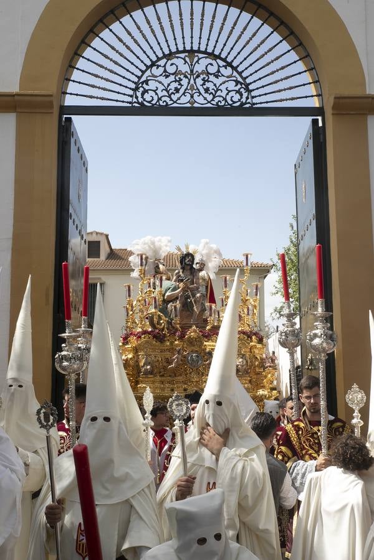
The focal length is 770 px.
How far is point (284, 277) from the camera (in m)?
5.652
